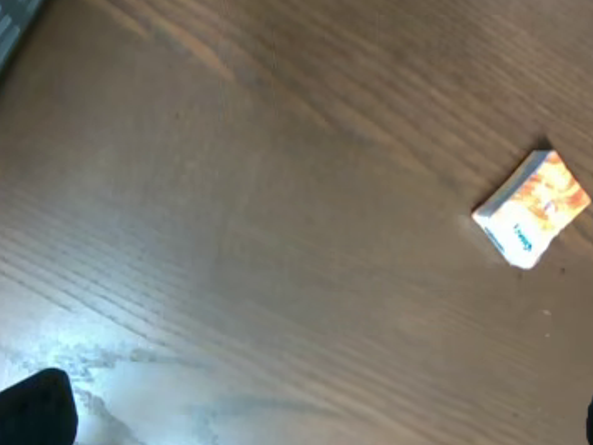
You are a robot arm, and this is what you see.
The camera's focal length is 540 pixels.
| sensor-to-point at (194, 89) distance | 14.3 inches |
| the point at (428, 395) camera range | 15.8 inches |
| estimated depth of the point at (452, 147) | 15.6 inches |
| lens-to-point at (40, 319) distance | 13.9 inches |
